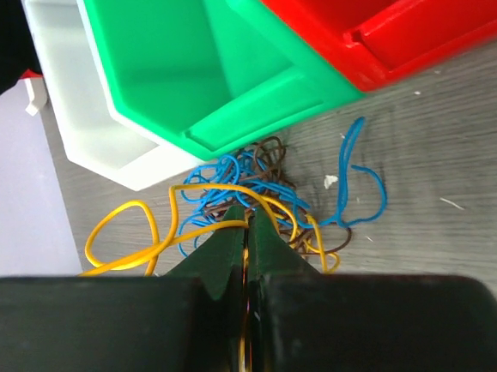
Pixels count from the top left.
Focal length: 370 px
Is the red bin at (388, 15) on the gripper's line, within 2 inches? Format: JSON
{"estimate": false}

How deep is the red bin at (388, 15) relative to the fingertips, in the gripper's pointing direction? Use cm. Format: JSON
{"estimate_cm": 3.0}

